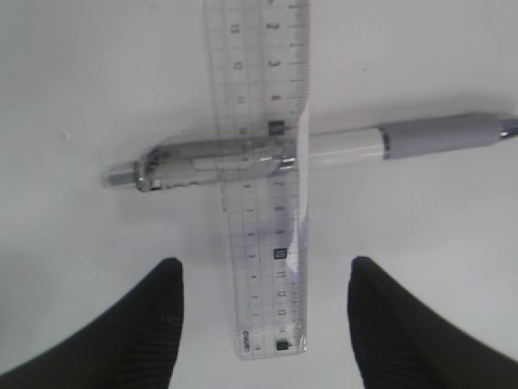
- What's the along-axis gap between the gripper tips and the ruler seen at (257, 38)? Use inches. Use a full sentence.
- The forward distance from the fingertips along the gripper's pointing direction to the ruler seen at (257, 38) is 1.0 in.
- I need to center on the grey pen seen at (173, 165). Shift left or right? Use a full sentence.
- Relative to my fingers, the grey pen seen at (173, 165) is on my left.
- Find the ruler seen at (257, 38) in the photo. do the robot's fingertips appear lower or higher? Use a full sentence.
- In the photo, the robot's fingertips appear lower than the ruler seen at (257, 38).
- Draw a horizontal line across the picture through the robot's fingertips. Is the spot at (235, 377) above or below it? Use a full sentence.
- In the picture, the spot at (235, 377) is below the robot's fingertips.
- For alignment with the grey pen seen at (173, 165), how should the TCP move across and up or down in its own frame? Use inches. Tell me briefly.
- You'd move 1.2 in to the left and 1.2 in up.
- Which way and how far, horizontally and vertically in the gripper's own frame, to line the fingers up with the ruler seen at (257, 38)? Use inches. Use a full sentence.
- The gripper should go 0.1 in to the left and 2.8 in up.
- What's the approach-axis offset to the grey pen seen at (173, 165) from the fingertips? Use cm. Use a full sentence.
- Depth-wise, along the approach, the grey pen seen at (173, 165) lies in front of the fingers by 2.0 cm.
